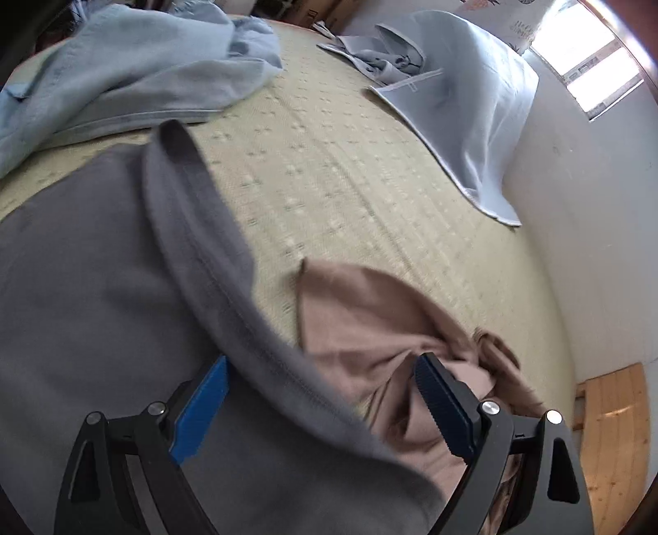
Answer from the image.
1. At which pixel can you see a bunched tan garment, and how far away, in centimeters? Answer in JSON.
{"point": [370, 325], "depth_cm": 16}
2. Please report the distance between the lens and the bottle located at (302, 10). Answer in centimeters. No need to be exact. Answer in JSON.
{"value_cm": null}
3. How far does pixel (166, 258) lie from the point of view of this shot? Answer in centimeters. No need to be exact. Answer in JSON.
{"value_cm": 11}
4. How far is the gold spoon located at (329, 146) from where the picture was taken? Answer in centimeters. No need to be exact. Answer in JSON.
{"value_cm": null}
5. Give me the depth of the pale blue cloth located at (465, 124). Answer in centimeters. No need to be exact. Answer in JSON.
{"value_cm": 41}
6. Checking: how far is pixel (431, 460) from my camera right now? Answer in centimeters. No need to be exact. Answer in JSON.
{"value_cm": 14}
